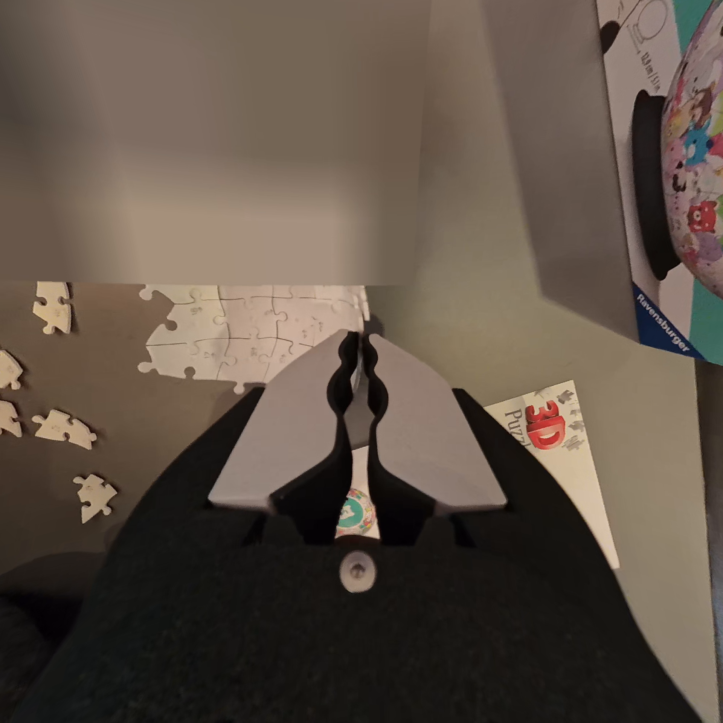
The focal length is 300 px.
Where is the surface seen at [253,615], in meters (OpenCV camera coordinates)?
(-0.016, 0.037, 0.044)

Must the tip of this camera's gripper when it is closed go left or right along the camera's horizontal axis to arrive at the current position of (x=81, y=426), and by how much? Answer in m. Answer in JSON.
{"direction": "left", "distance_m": 0.201}

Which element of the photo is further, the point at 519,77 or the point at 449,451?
the point at 519,77

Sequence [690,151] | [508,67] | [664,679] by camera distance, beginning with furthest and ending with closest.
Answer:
[508,67] → [690,151] → [664,679]

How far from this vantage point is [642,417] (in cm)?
18.7

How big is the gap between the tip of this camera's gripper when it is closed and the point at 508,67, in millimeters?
152

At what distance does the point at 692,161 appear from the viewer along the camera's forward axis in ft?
0.392

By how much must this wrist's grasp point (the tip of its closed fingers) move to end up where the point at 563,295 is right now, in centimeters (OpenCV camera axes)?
(11.6, -2.7, 3.0)

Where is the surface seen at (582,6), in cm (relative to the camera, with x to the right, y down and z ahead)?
(10.2, -16.4, 14.0)

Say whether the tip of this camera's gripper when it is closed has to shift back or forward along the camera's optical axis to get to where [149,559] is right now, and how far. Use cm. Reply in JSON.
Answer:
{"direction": "back", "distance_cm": 8.9}

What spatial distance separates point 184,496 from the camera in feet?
0.208

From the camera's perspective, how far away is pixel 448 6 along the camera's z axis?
0.472 feet

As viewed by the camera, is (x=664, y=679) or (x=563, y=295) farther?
(x=563, y=295)

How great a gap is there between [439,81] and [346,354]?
150mm

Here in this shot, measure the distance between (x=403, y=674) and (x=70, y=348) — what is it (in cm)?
26.5

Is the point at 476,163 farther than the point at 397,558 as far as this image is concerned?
Yes

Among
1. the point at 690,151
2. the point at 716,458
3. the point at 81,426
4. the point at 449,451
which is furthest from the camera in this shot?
the point at 81,426

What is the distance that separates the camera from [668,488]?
198 mm

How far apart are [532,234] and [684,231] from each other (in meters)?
0.060

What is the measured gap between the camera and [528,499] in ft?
0.210

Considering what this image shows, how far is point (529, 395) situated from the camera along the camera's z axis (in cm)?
19.0

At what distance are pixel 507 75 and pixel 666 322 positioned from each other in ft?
0.480

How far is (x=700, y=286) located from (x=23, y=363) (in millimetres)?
390

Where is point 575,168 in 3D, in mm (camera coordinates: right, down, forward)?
(111, -100, 157)

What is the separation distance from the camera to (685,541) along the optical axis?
0.206 meters

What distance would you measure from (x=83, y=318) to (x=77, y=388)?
52mm

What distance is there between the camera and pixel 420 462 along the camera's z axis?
0.072 meters
